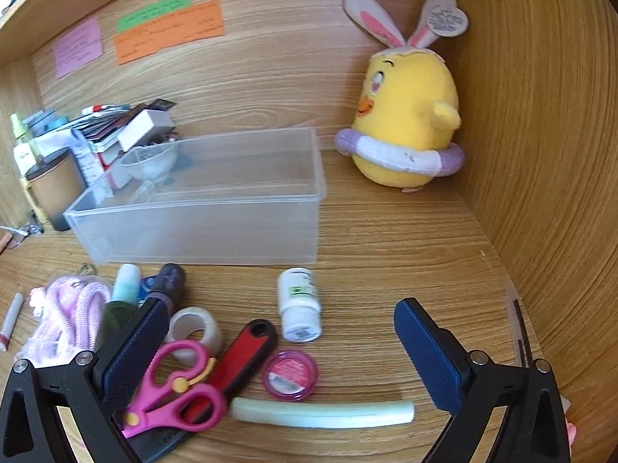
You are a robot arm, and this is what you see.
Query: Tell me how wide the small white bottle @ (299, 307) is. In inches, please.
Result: 1.1 inches
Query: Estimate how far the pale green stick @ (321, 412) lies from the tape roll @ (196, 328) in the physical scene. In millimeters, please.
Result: 110 millimeters
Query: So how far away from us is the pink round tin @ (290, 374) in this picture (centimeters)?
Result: 14.7 centimeters
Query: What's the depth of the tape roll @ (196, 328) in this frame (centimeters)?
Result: 18.4 centimeters
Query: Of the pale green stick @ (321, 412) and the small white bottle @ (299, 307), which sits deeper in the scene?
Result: the small white bottle
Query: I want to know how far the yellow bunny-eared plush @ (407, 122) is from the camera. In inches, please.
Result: 9.1 inches
